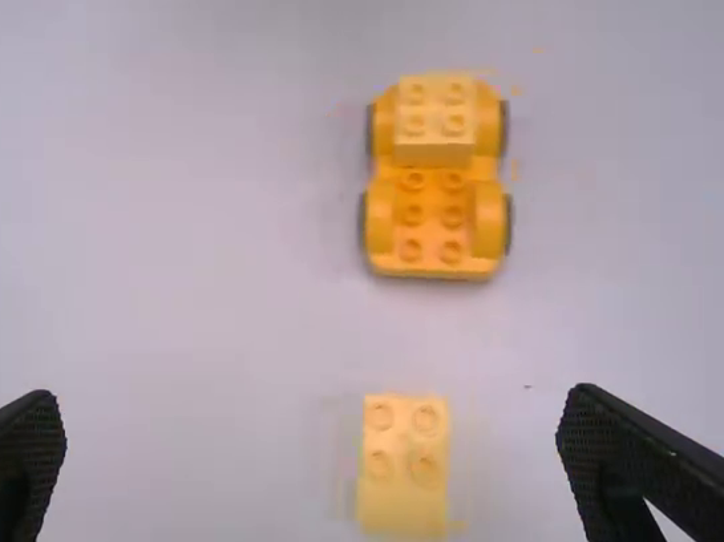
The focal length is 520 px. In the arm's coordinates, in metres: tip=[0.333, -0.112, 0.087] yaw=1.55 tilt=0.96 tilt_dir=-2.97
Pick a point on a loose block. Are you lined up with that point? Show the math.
Loose block: at (403, 464)
Where the gripper would land if it went straight down: (390, 454)
Error right in the picture ≈ 0.005 m
Error up in the picture ≈ -0.003 m
Picture right, in the arm's axes = (cos(yaw), sin(yaw)) = (cos(1.55), sin(1.55)) = (0.021, 1.000)
Picture up, in the arm's axes = (-sin(yaw), cos(yaw)) = (-1.000, 0.021)
Move = error right × picture right + error up × picture up = 0.005 × (0.021, 1.000) + (-0.003) × (-1.000, 0.021) = (0.003, 0.005) m
Target = tip + move = (0.333, -0.112) + (0.003, 0.005) = (0.336, -0.107) m
Length of the move = √(0.003² + 0.005²) = 0.006 m
Lined up (within 0.02 m)? 0.006 < 0.02, so yes
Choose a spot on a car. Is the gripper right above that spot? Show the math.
Car: at (436, 189)
Where the gripper would land if it went straight down: (390, 454)
Error right in the picture ≈ 0.028 m
Error up in the picture ≈ 0.105 m
Picture right, in the arm's axes = (cos(yaw), sin(yaw)) = (cos(1.55), sin(1.55)) = (0.021, 1.000)
Picture up, in the arm's axes = (-sin(yaw), cos(yaw)) = (-1.000, 0.021)
Move = error right × picture right + error up × picture up = 0.028 × (0.021, 1.000) + 0.105 × (-1.000, 0.021) = (-0.104, 0.030) m
Target = tip + move = (0.333, -0.112) + (-0.104, 0.030) = (0.229, -0.082) m
Length of the move = √((-0.104)² + 0.030²) = 0.108 m
Lined up (within 0.02 m)? 0.108 ≥ 0.02, so no
